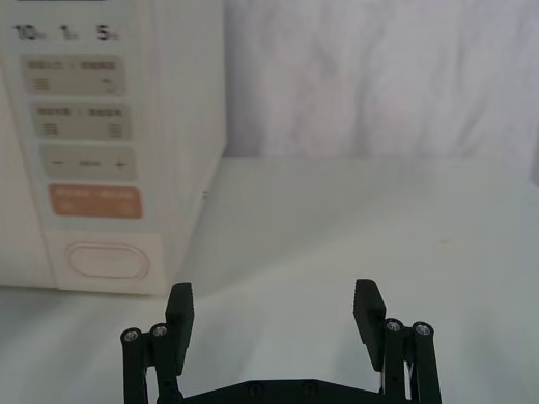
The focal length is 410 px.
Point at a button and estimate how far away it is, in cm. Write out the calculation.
Location: (109, 260)
Edge pixels: (67, 258), (148, 262)
Apparent span = √((148 - 67)² + (262 - 258)²) = 81 px
Actual span ≈ 5.6 cm
Distance from the camera = focal length · actual span / apparent span = 410 · 5.6 / 81 = 28.3 cm
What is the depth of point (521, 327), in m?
0.273
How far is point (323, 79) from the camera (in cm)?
56.9
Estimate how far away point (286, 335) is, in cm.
27.0
